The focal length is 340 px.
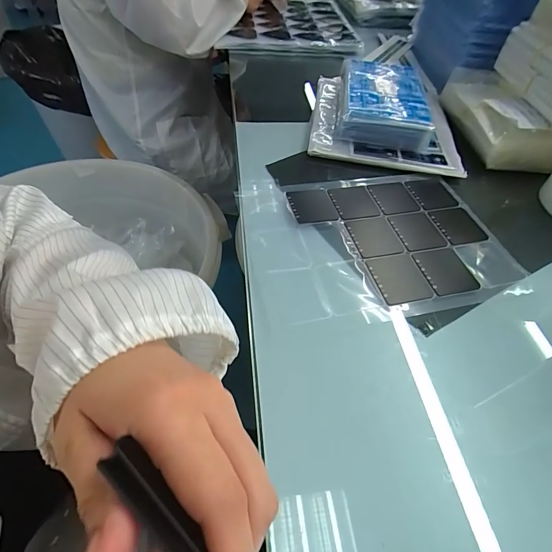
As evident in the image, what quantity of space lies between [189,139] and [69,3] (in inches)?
12.99

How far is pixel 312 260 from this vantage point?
0.340m

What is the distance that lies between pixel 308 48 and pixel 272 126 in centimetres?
29.7

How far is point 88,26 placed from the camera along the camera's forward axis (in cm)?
69.9

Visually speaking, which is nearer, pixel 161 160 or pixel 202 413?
pixel 202 413

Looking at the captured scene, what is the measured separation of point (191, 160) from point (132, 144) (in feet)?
0.491

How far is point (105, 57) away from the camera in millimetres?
735

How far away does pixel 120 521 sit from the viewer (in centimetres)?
10.1

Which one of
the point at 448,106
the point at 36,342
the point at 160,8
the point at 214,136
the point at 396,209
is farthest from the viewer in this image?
the point at 214,136

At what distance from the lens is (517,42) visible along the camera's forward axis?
49.8 centimetres

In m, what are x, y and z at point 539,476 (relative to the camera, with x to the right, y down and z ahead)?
(0.808, 0.615, 1.043)

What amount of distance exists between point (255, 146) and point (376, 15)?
546mm

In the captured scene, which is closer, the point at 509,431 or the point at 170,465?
the point at 170,465

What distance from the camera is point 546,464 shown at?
3.428 feet

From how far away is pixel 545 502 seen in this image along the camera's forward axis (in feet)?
3.362

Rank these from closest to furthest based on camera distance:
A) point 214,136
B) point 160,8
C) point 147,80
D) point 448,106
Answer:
point 448,106 → point 160,8 → point 147,80 → point 214,136

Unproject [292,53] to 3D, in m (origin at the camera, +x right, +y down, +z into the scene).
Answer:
(0.032, -0.444, 0.679)

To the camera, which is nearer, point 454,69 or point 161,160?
point 454,69

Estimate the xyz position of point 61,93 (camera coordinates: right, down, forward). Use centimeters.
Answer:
(-61.3, -52.2, 97.5)

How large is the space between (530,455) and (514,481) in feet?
0.316

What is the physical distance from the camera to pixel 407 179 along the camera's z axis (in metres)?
0.442

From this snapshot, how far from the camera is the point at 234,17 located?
2.141ft

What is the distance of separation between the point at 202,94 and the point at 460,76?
0.589 metres
